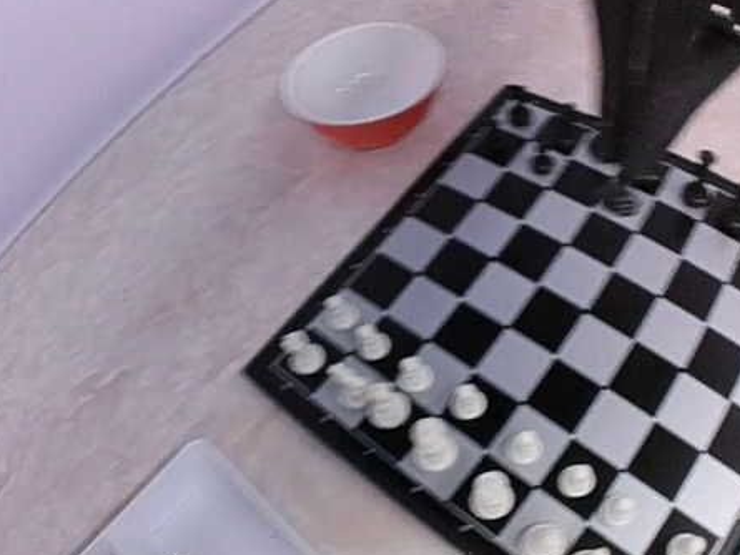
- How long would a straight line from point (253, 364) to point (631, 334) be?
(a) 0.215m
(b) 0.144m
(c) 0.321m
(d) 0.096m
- (a) 0.215m
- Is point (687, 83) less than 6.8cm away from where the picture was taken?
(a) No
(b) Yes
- (a) No
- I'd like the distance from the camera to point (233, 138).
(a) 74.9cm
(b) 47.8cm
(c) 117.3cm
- (b) 47.8cm
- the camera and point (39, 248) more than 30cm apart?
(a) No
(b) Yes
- (b) Yes
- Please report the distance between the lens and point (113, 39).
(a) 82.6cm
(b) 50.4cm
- (b) 50.4cm
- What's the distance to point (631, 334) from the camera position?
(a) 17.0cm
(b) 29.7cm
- (b) 29.7cm
